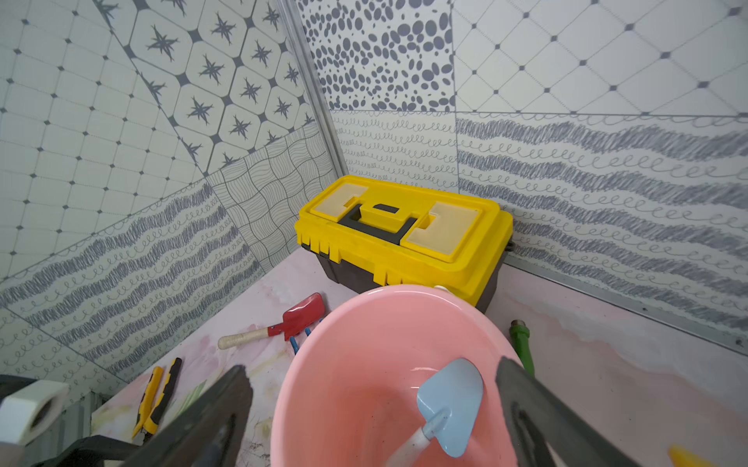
<question>Taking the gripper as zero, is the green tap's sideways error toward the camera's left or right?
(A) left
(B) right</question>
<answer>B</answer>
<question>The green tap never gets reached by a sideways scan starting at the image centre if the scan goes which way, left or right?
(A) right
(B) left</question>
<answer>B</answer>
